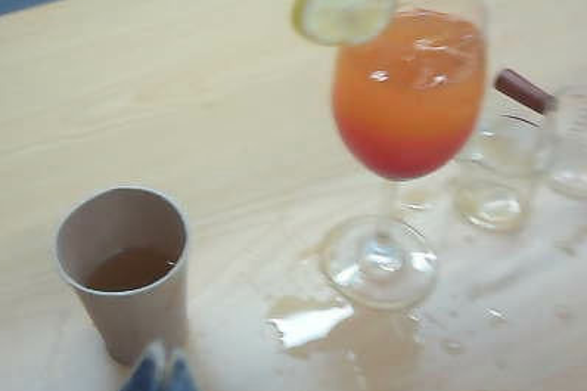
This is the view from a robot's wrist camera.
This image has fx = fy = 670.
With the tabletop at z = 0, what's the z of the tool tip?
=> The tips are 29.3 cm up.
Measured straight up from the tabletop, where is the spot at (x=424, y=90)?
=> Its height is 17.6 cm.
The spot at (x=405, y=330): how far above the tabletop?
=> Its height is 0.0 cm.
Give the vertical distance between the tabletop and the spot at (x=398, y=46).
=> It's 18.7 cm up.
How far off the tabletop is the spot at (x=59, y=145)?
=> Its height is 0.0 cm.
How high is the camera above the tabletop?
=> It's 38.5 cm up.
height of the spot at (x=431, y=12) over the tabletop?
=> Its height is 18.9 cm.
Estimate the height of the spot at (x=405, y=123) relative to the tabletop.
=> It's 16.0 cm up.
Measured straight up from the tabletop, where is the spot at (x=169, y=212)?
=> It's 8.8 cm up.
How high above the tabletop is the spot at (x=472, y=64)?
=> Its height is 17.9 cm.
